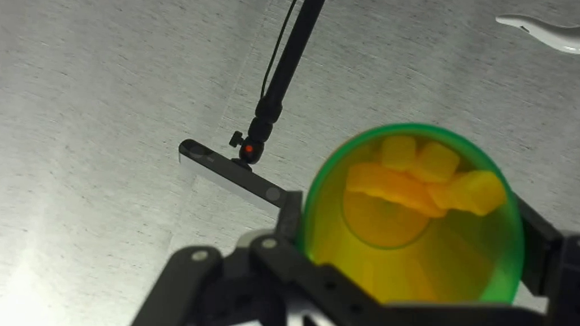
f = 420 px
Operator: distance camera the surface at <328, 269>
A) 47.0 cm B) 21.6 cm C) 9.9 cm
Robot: C
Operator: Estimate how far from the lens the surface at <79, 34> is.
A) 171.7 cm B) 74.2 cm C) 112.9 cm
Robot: C
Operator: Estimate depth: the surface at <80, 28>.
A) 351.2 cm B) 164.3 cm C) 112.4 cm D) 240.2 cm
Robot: C
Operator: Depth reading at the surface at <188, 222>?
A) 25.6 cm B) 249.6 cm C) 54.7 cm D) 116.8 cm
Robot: D
